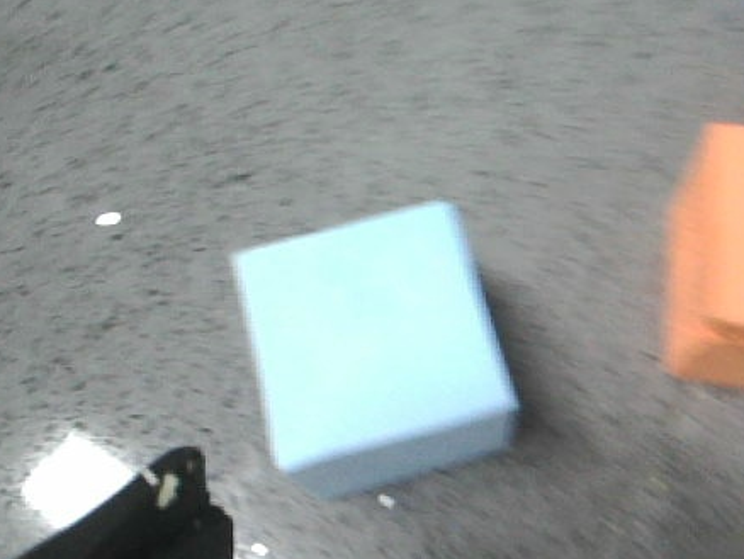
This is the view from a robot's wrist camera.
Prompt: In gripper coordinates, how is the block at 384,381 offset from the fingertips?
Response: left by 3.0 centimetres, down by 2.7 centimetres and forward by 8.6 centimetres

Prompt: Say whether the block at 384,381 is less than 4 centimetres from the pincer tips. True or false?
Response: false

